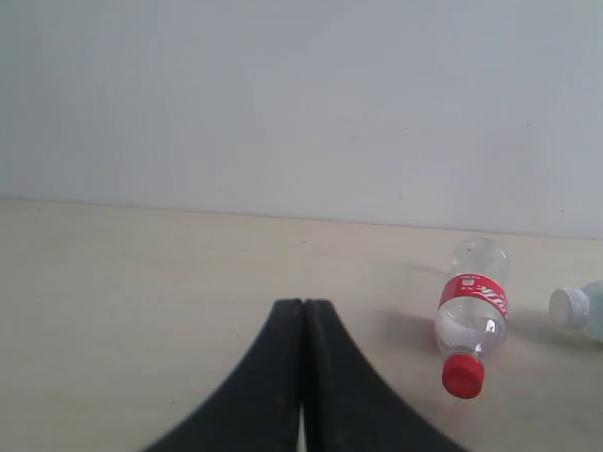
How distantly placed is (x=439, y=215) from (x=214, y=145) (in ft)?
1.111

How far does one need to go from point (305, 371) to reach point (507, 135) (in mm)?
659

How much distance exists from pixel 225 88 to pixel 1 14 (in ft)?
0.865

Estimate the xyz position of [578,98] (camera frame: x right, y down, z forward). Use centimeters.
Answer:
(36.4, -16.9, 65.9)

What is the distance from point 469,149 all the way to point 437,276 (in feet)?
0.637

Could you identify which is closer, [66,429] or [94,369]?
[66,429]

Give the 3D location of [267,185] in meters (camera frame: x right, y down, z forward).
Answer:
(-0.048, -0.056, 0.694)

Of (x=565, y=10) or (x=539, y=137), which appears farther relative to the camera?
(x=539, y=137)

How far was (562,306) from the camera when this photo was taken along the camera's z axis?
0.508 m

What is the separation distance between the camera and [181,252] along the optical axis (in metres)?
0.596

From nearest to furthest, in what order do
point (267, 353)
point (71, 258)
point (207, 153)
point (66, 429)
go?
point (267, 353), point (66, 429), point (71, 258), point (207, 153)

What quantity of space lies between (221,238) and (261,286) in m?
0.118

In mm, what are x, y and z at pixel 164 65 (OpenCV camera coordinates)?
(-167, -196, 608)

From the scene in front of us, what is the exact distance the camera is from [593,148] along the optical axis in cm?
69.6

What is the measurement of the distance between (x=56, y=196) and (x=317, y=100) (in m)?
0.376

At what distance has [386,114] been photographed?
0.654 meters

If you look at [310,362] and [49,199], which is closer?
[310,362]

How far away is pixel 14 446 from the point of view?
34.4cm

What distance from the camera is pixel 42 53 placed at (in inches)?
23.38

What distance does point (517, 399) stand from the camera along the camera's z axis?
0.435 metres

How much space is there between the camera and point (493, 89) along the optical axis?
646 millimetres

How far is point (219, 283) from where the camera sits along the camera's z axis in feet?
1.784

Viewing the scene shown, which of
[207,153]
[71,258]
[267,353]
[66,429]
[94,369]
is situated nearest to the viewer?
[267,353]
